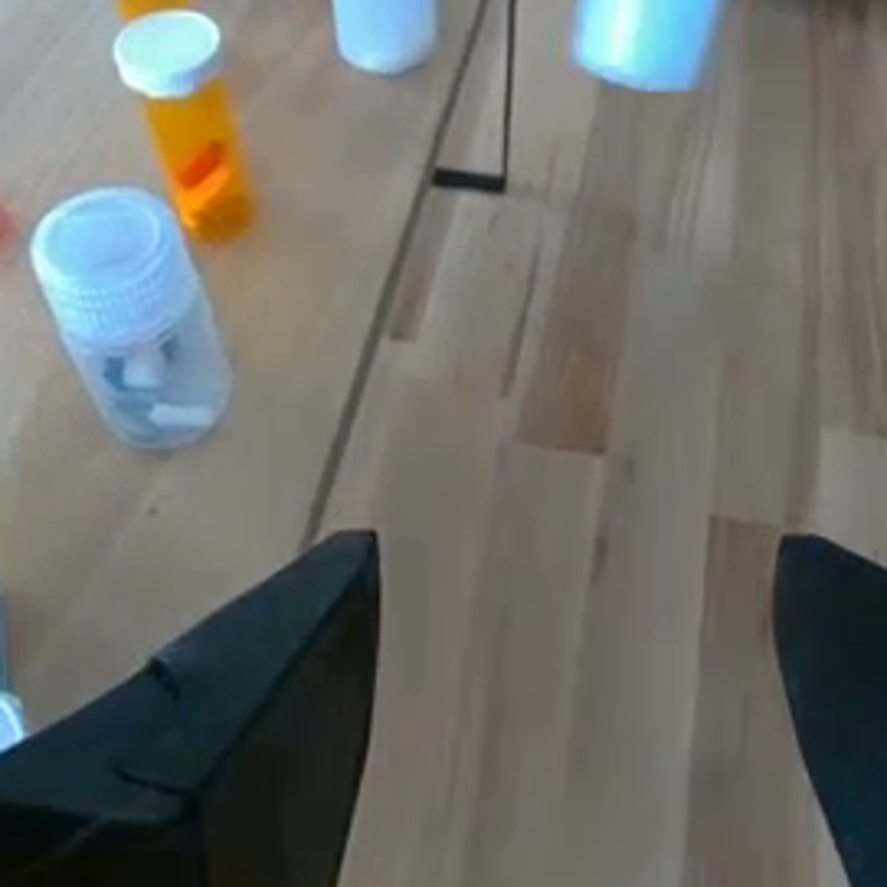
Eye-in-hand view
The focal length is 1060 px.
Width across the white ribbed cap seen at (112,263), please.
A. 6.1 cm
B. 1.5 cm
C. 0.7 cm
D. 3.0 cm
D
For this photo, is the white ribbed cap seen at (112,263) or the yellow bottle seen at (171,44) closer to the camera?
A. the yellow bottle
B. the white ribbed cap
B
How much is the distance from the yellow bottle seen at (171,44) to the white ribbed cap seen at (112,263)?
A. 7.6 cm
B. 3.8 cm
A
